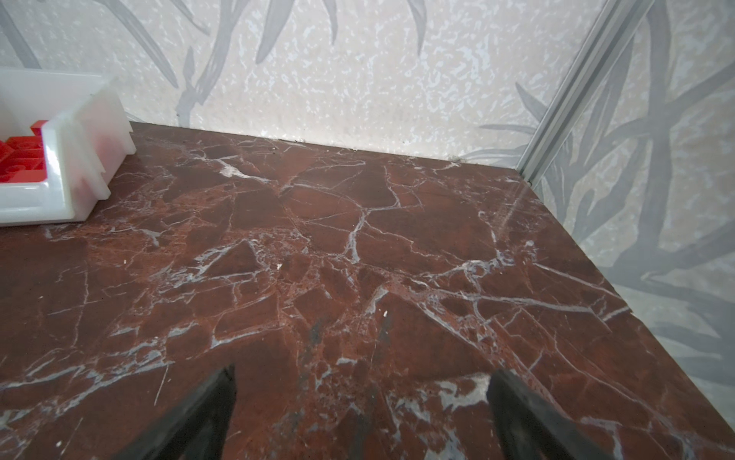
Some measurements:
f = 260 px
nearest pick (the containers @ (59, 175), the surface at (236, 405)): the surface at (236, 405)
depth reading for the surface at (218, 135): 39 cm
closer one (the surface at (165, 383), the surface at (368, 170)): the surface at (165, 383)
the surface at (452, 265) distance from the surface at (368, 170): 18 cm
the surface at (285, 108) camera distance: 42 cm
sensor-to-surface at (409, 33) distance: 37 cm
